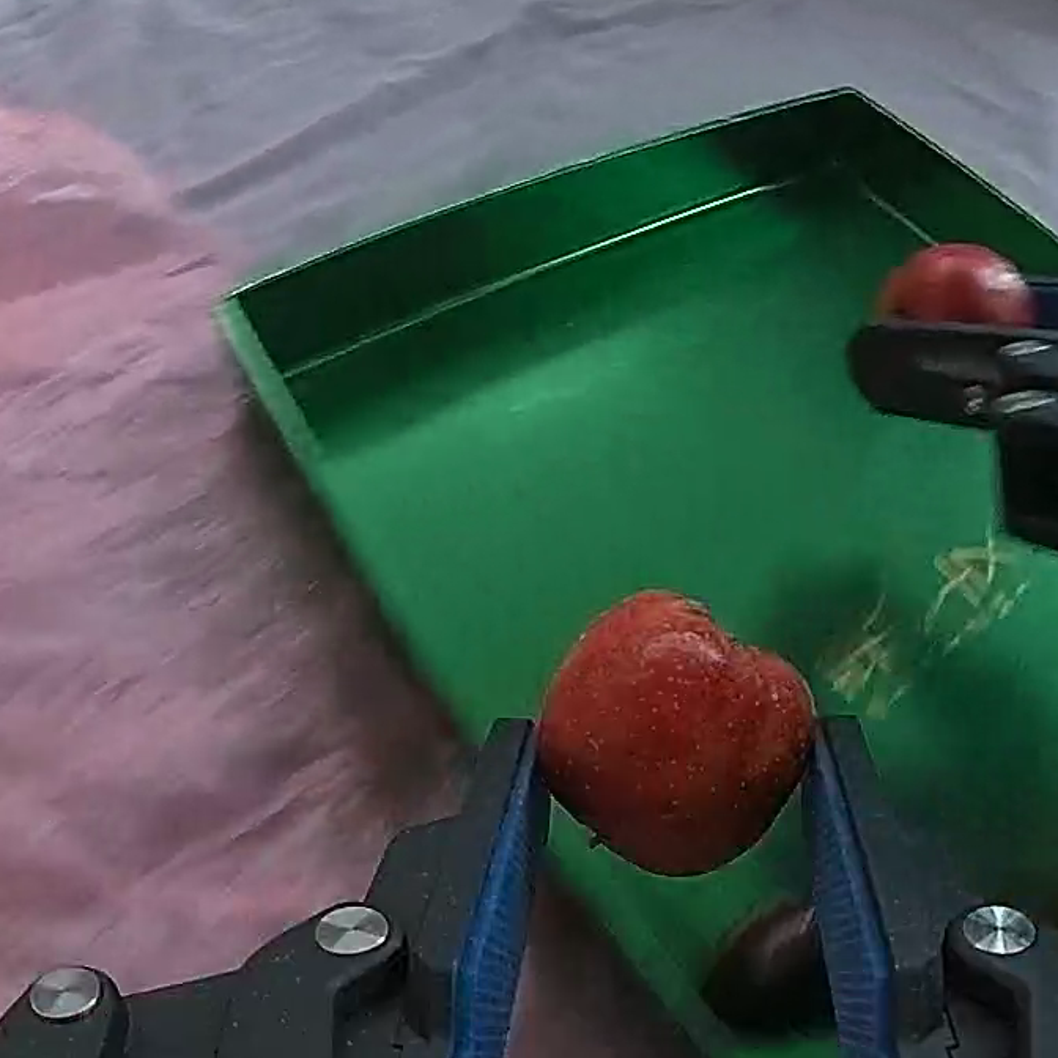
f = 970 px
Given that the dark fruit at (x=765, y=964) won't move, must the green tray at (x=506, y=381) go left or right to reach it?

Right.

To get to the red apple, must the green tray at (x=506, y=381) move right or left in the picture?

Right.

Suppose the fingers open to 0.01 m. Is the red apple narrow enough to slip between them?

No.

To bring the red apple over to the dark fruit at (x=765, y=964), does the robot need to move it down or up in the image?

Down.

To reach where the green tray at (x=506, y=381) sits, must the red apple move closer to the camera or farther from the camera?

Farther.

